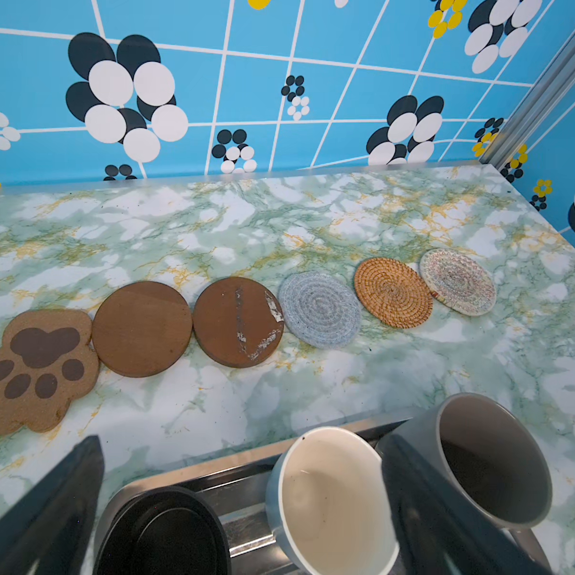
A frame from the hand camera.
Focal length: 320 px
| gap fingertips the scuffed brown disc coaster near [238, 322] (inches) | 11.3 |
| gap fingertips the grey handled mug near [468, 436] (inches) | 10.6 |
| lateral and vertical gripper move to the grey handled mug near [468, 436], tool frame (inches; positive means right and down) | 7.5, 5.9 |
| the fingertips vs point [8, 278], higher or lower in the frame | lower |
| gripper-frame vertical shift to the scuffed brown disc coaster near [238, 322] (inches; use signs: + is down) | 5.4 |
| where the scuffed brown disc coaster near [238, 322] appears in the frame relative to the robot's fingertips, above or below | above |
